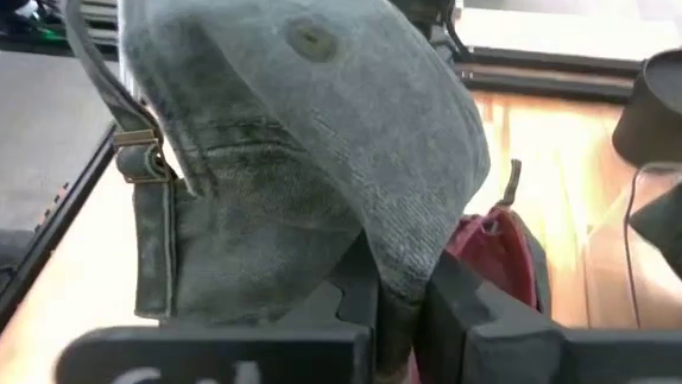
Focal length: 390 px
(1) So is point x=639, y=133 further from the camera than 30 centimetres, would you say?
A. No
B. Yes
Solution: B. Yes
(2) So is point x=627, y=155 further from the camera than 100 centimetres, would you say?
A. No
B. Yes
Solution: A. No
(3) So is point x=163, y=172 further from the camera than 6.6 centimetres, would you say?
A. No
B. Yes
Solution: B. Yes
(4) So is point x=57, y=284 further from the camera than 20 centimetres, would you say?
A. No
B. Yes
Solution: B. Yes
(5) So is point x=303, y=32 further from the camera than 7 centimetres, would you say?
A. Yes
B. No
Solution: A. Yes
(6) So is point x=613, y=127 further from the camera than 20 centimetres, would you say?
A. Yes
B. No
Solution: A. Yes
(7) So how far away from us is point x=417, y=18 in this picture?
A. 91.4 centimetres
B. 24.7 centimetres
C. 47.5 centimetres
Solution: C. 47.5 centimetres
